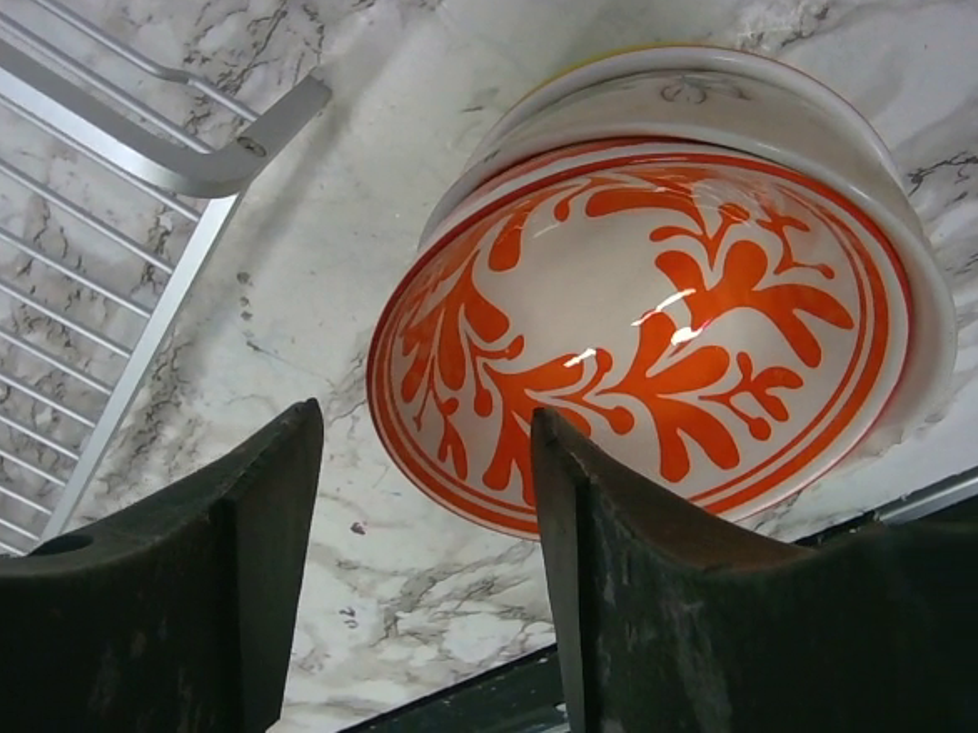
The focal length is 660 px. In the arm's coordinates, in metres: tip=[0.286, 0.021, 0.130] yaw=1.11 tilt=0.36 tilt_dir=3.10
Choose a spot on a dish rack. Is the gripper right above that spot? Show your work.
Dish rack: pixel (64, 231)
Spot straight below the gripper: (438, 371)
Error right in the picture ~ -0.177 m
Error up in the picture ~ -0.008 m, ignoring height (the point only appears above the landing spot because of the viewpoint)
Picture right, in the arm's axes = (cos(yaw), sin(yaw)) = (cos(1.11), sin(1.11)) = (0.445, 0.896)
Picture up, in the arm's axes = (-sin(yaw), cos(yaw)) = (-0.896, 0.445)
Move = error right * picture right + error up * picture up = -0.177 * (0.445, 0.896) + (-0.008) * (-0.896, 0.445) = (-0.072, -0.162) m
Target = tip + move = (0.286, 0.021) + (-0.072, -0.162) = (0.214, -0.141) m
Distance to move = sqrt((-0.072)**2 + (-0.162)**2) = 0.177 m
Lined up (within 0.02 m)? 0.177 >= 0.02, so no
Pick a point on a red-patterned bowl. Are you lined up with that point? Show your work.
Red-patterned bowl: pixel (695, 299)
Spot straight below the gripper: (438, 371)
Error right in the picture ~ 0.065 m
Error up in the picture ~ 0.011 m
Picture right, in the arm's axes = (cos(yaw), sin(yaw)) = (cos(1.11), sin(1.11)) = (0.445, 0.896)
Picture up, in the arm's axes = (-sin(yaw), cos(yaw)) = (-0.896, 0.445)
Move = error right * picture right + error up * picture up = 0.065 * (0.445, 0.896) + 0.011 * (-0.896, 0.445) = (0.019, 0.063) m
Target = tip + move = (0.286, 0.021) + (0.019, 0.063) = (0.305, 0.084) m
Distance to move = sqrt(0.019**2 + 0.063**2) = 0.066 m
Lined up (within 0.02 m)? 0.066 >= 0.02, so no
